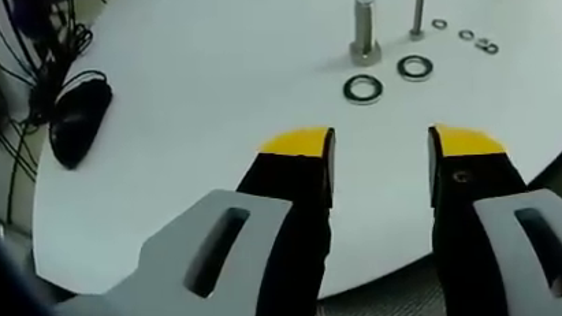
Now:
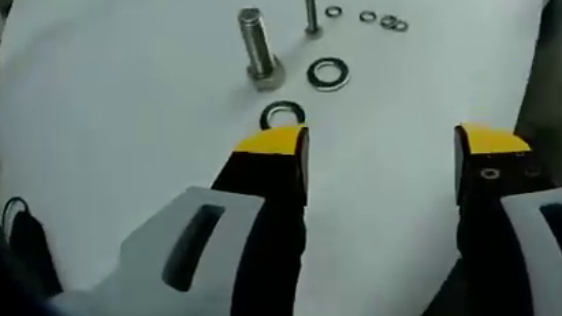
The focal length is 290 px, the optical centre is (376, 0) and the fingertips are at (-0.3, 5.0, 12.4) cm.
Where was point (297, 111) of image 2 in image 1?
[377, 87]
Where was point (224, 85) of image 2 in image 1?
[325, 52]
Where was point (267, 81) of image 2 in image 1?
[363, 57]
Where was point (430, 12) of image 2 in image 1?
[523, 46]
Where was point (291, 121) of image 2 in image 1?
[369, 92]
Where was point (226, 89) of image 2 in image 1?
[325, 55]
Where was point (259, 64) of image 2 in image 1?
[361, 41]
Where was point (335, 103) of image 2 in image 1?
[413, 92]
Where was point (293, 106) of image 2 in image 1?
[376, 82]
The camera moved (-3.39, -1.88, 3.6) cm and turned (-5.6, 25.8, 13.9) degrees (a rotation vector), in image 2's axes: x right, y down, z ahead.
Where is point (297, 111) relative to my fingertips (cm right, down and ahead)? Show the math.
Same point in image 1: (377, 87)
Lens distortion: too large to triangulate
Depth by eye ≈ 20.0 cm
Right of the camera ≈ -5.9 cm
Down from the camera ≈ 8.3 cm
From the fingertips = (right, down, depth) - fingertips = (-5.9, 8.3, 20.0) - (-0.3, 5.0, 12.4) = (-5.6, 3.3, 7.6) cm
If I closed now, would that point be between the fingertips? no
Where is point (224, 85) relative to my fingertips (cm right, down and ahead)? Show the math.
Same point in image 1: (325, 52)
Lens distortion: too large to triangulate
Depth by eye ≈ 21.3 cm
Right of the camera ≈ -12.7 cm
Down from the camera ≈ 7.2 cm
From the fingertips = (right, down, depth) - fingertips = (-12.7, 7.2, 21.3) - (-0.3, 5.0, 12.4) = (-12.4, 2.2, 8.9) cm
If I closed now, would that point be between the fingertips? no
